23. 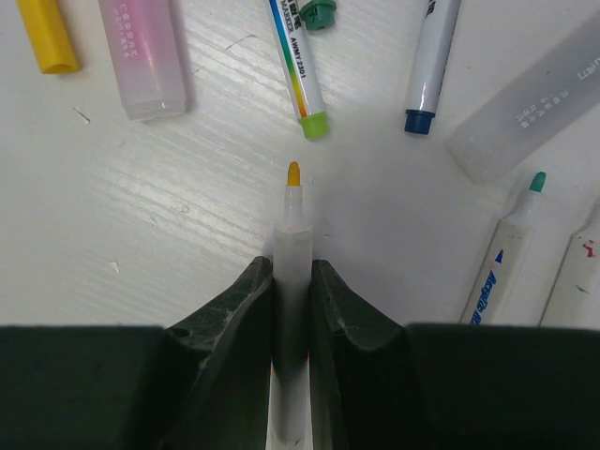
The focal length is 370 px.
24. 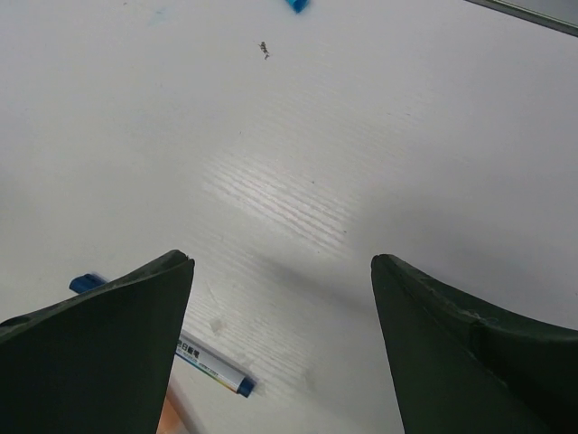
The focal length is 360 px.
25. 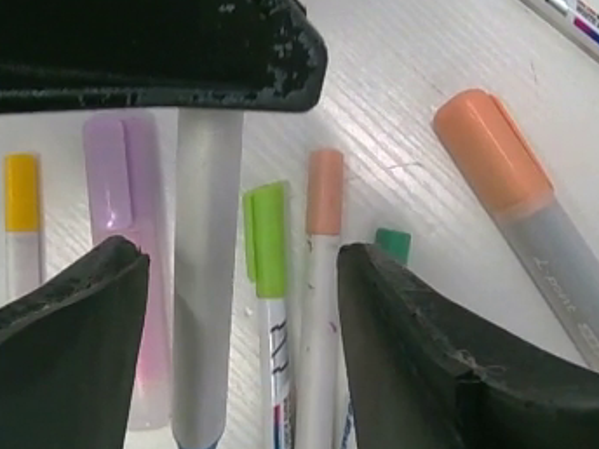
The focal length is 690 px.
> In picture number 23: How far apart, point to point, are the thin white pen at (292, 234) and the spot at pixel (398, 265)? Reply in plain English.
Roughly 5.6cm.
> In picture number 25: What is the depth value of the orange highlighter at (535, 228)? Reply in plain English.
Roughly 23.0cm.
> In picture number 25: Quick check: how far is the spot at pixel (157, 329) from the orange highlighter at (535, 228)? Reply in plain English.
Around 13.8cm, point to point.
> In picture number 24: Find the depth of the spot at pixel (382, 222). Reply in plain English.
Its depth is about 20.8cm.
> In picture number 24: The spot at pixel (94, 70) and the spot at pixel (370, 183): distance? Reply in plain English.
Straight line: 21.3cm.
